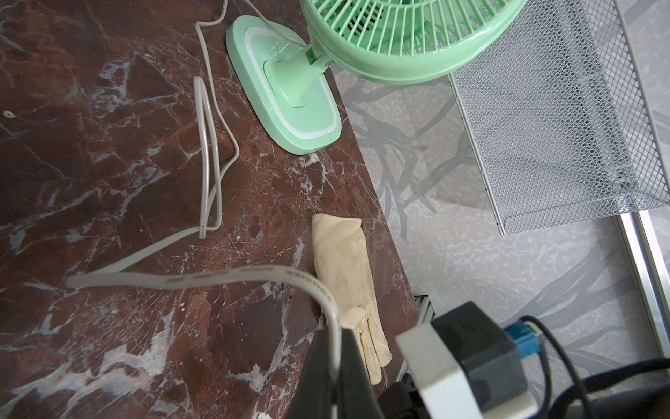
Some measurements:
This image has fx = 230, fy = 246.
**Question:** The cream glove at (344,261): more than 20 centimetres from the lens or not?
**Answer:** yes

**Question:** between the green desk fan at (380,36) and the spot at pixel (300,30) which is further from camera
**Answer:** spot at pixel (300,30)

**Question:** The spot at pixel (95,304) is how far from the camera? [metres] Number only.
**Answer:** 0.157

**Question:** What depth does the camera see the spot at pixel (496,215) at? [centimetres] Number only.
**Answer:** 38.3

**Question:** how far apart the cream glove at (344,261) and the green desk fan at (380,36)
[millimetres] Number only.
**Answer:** 269

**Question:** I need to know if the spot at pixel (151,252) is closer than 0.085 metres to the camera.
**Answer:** no

